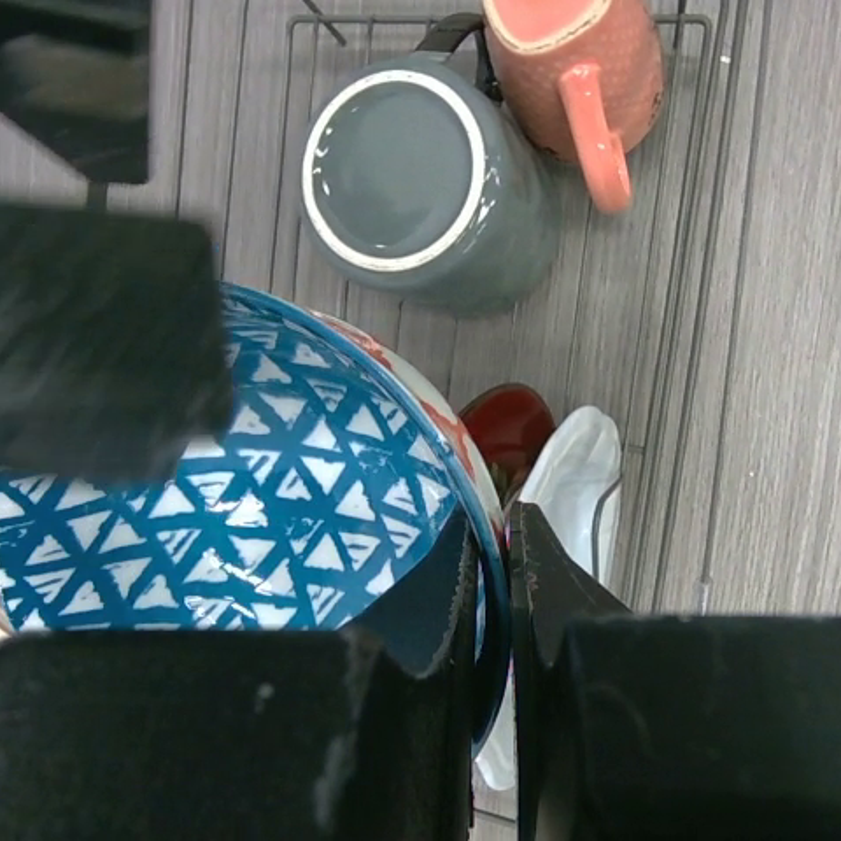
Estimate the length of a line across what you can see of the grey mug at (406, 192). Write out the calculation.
Physical span ≈ 8.4 cm
Edge pixels: (314, 233), (524, 142)
Apparent span = sqrt((524 - 314)^2 + (233 - 142)^2) = 229 px
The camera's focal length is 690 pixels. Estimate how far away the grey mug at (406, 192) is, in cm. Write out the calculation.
Distance from the camera = focal length * physical span / apparent span = 690 * 8.4 / 229 = 25.3 cm
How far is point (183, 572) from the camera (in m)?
0.170
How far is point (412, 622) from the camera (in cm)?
8.0
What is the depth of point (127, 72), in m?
0.122
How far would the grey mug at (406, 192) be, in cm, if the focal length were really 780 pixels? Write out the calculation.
Distance from the camera = focal length * physical span / apparent span = 780 * 8.4 / 229 = 28.6 cm
